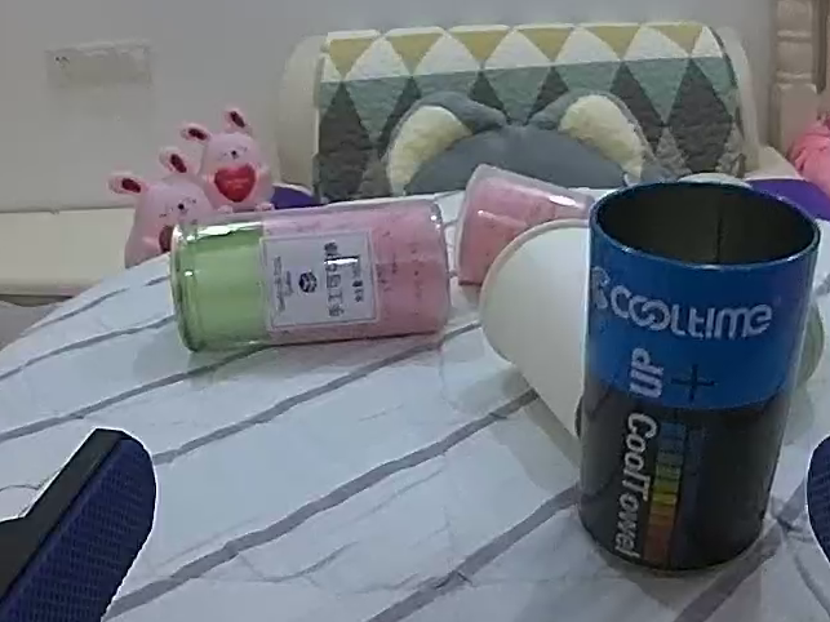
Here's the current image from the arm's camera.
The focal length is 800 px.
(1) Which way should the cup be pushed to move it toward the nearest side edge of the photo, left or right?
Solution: Right.
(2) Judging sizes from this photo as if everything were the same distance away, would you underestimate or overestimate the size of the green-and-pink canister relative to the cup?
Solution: Underestimate.
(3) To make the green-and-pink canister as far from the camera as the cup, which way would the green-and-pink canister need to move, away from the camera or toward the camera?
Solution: Toward the camera.
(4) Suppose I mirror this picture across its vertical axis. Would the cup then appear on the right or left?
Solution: Left.
